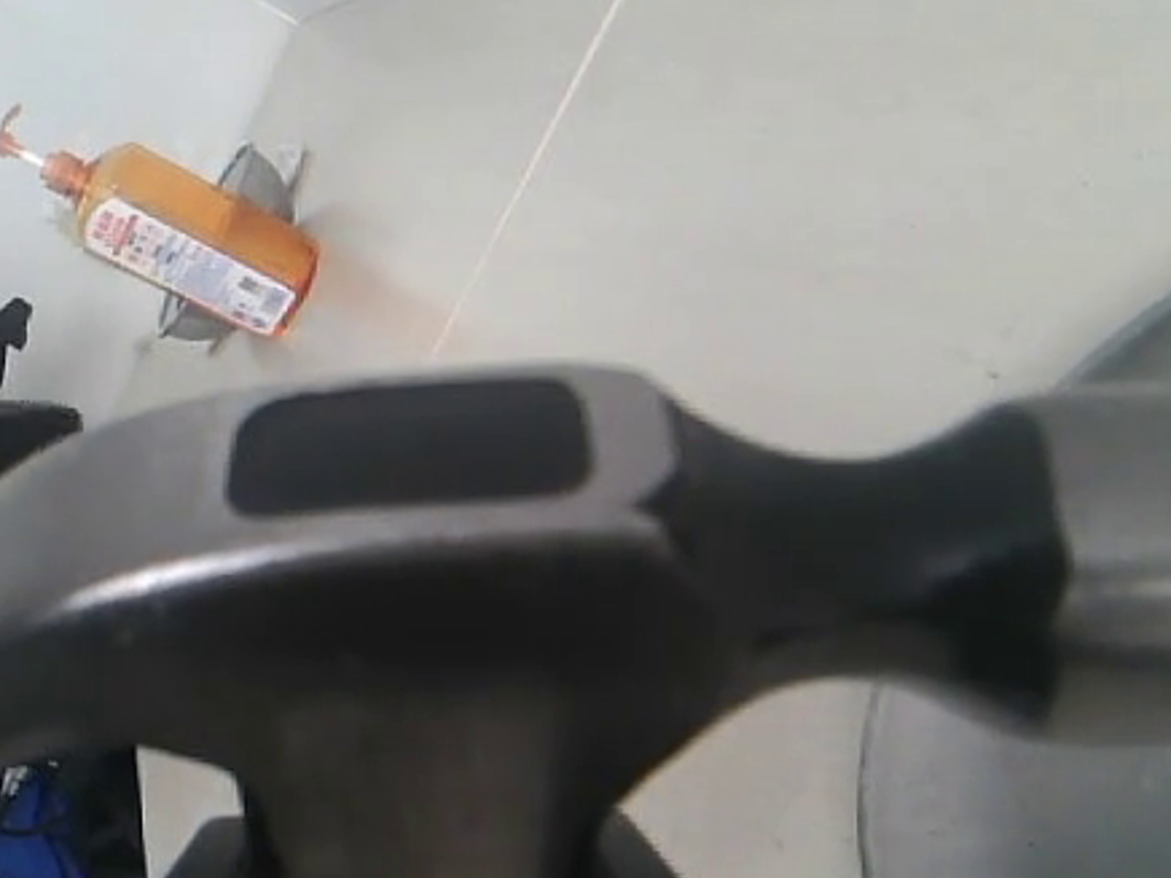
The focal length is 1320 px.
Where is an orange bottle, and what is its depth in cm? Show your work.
Position in the image: (165, 224)
Endpoints: (126, 267), (176, 166)
Span in pixels = √((176 - 126)² + (267 - 166)²) = 113 px
Real span ≈ 9.4 cm
Depth = focal length · real span / span in pixels = 1320 · 9.4 / 113 = 109.8 cm
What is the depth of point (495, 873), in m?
0.090
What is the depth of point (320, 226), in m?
1.177
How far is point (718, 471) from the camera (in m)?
0.073
